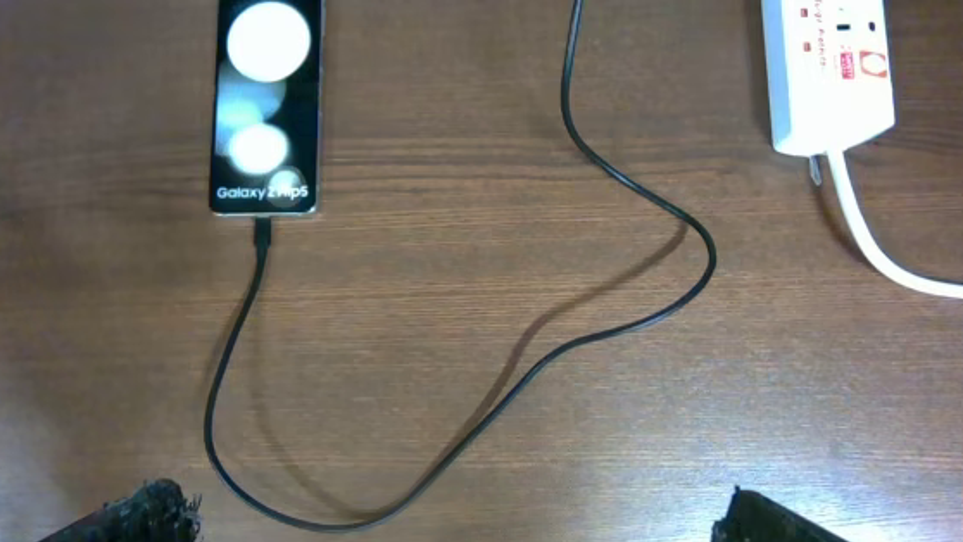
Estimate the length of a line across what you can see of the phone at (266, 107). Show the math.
Physical span ≈ 7.1 cm
Endpoints: (214, 106), (319, 109)
Span in the image = √((319 − 214)² + (109 − 106)²) = 105 px
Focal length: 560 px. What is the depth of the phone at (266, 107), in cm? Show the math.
Distance = focal length × physical span / span in the image = 560 × 7.1 / 105 = 37.9 cm
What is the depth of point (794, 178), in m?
0.361
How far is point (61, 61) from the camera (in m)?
0.386
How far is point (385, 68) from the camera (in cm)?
37.8
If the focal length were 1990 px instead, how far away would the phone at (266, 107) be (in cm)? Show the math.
Distance = focal length × physical span / span in the image = 1990 × 7.1 / 105 = 134.6 cm
